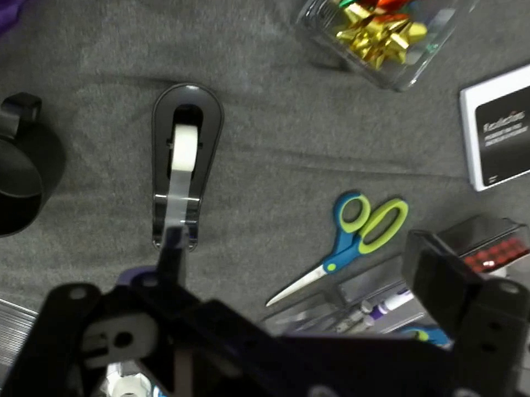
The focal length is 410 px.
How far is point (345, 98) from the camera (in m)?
0.432
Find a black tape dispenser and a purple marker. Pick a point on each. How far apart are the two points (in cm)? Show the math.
Black tape dispenser: at (189, 95), depth ~ 34.9 cm
Purple marker: at (393, 301), depth ~ 49.1 cm
Offset in the image plane ~ 31.8 cm
Depth offset = 49.1 - 34.9 = 14.2 cm
Distance = sqrt(offset in the image plane**2 + depth offset**2) = sqrt(31.8**2 + 14.2**2) = 34.8 cm
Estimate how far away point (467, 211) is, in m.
0.503
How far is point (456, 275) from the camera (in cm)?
12.6
